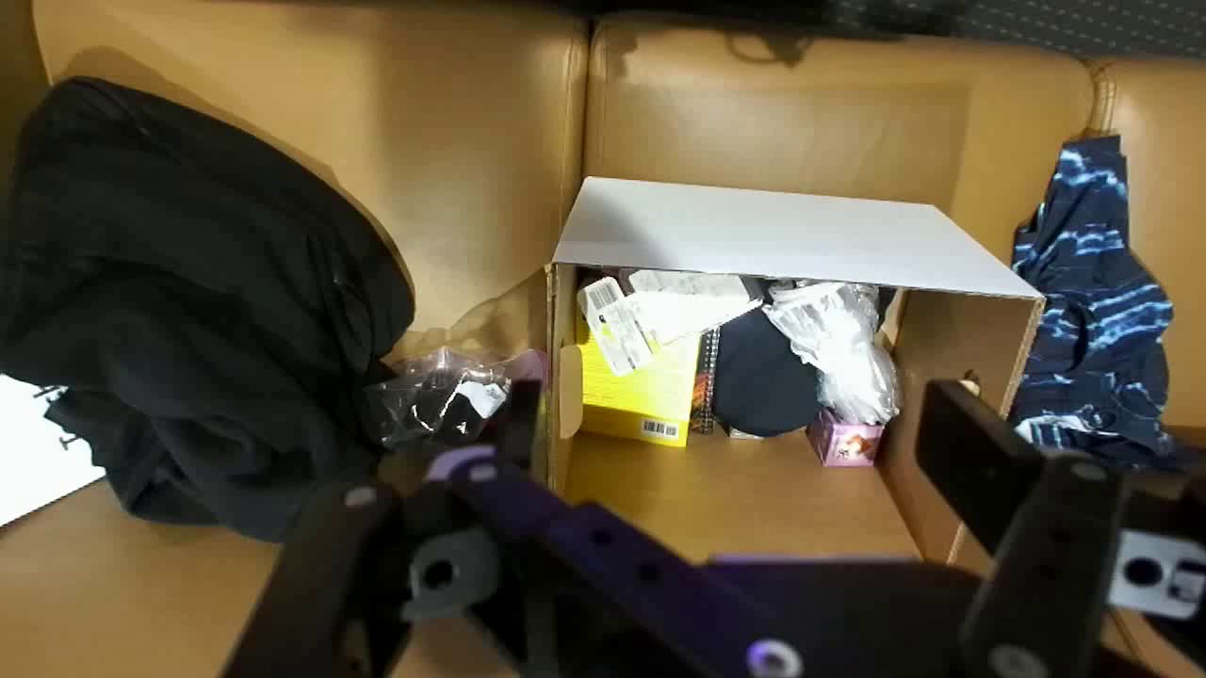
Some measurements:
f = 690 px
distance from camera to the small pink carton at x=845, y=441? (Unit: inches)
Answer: The depth is 32.0 in.
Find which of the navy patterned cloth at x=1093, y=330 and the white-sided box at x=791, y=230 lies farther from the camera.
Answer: The farther one is the navy patterned cloth.
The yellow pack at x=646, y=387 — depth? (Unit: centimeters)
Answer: Its depth is about 81.5 cm.
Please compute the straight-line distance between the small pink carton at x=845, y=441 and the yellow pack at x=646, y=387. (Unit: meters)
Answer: Approximately 0.242 m.
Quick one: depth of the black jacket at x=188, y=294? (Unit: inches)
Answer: 25.1 in.
